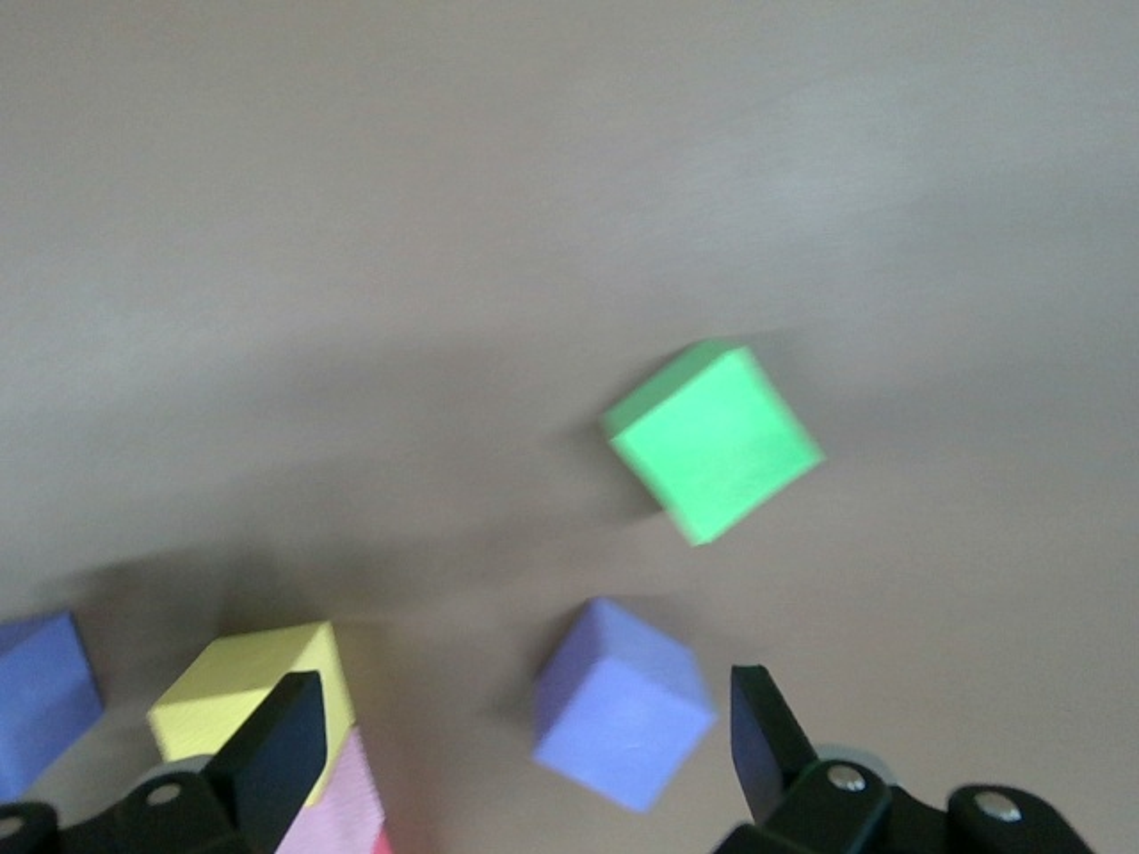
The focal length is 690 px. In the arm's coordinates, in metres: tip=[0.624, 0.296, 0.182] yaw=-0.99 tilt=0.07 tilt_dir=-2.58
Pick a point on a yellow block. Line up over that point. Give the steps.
Yellow block: pixel (239, 668)
Where the gripper would land: (548, 483)
Error right in the picture ~ -0.146 m
Error up in the picture ~ -0.078 m
Picture right, in the arm's axes = (cos(yaw), sin(yaw)) = (cos(-0.99), sin(-0.99)) = (0.549, -0.836)
Picture up, in the arm's axes = (-sin(yaw), cos(yaw)) = (0.836, 0.549)
Move = error right * picture right + error up * picture up = -0.146 * (0.549, -0.836) + (-0.078) * (0.836, 0.549) = (-0.145, 0.079) m
Target = tip + move = (0.624, 0.296) + (-0.145, 0.079) = (0.479, 0.375) m
Length of the move = sqrt((-0.145)**2 + 0.079**2) = 0.165 m
Already lined up (within 0.02 m)? 0.165 >= 0.02, so no
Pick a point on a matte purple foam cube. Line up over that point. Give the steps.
Matte purple foam cube: pixel (48, 694)
Where the gripper would land: (548, 483)
Error right in the picture ~ -0.242 m
Error up in the picture ~ -0.094 m
Picture right, in the arm's axes = (cos(yaw), sin(yaw)) = (cos(-0.99), sin(-0.99)) = (0.549, -0.836)
Picture up, in the arm's axes = (-sin(yaw), cos(yaw)) = (0.836, 0.549)
Move = error right * picture right + error up * picture up = -0.242 * (0.549, -0.836) + (-0.094) * (0.836, 0.549) = (-0.211, 0.151) m
Target = tip + move = (0.624, 0.296) + (-0.211, 0.151) = (0.413, 0.447) m
Length of the move = sqrt((-0.211)**2 + 0.151**2) = 0.259 m
Already lined up (within 0.02 m)? 0.259 >= 0.02, so no
